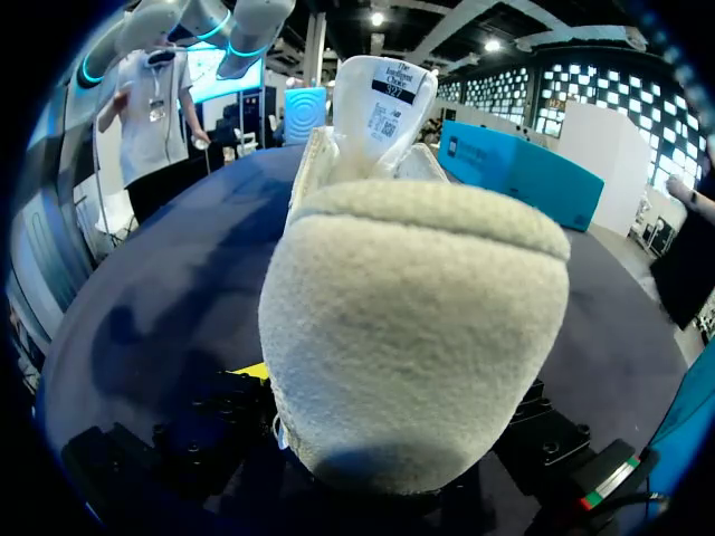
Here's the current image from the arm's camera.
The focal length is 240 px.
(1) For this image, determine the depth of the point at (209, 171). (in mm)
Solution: 2372 mm
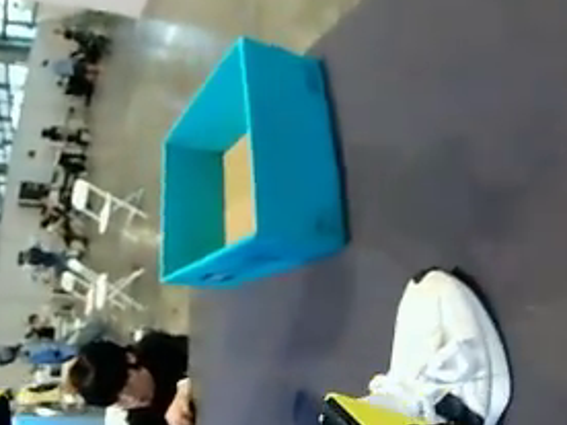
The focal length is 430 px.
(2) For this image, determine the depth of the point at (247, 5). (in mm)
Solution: 2775 mm
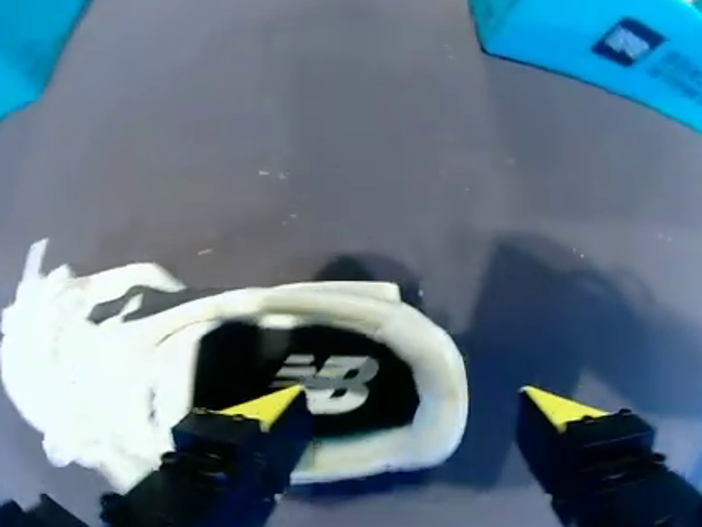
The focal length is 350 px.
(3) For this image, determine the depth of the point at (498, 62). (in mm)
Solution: 235 mm
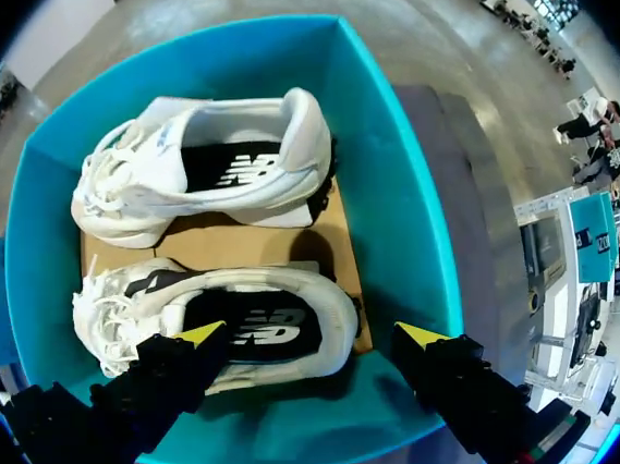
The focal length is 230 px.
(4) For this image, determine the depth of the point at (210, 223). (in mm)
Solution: 219 mm
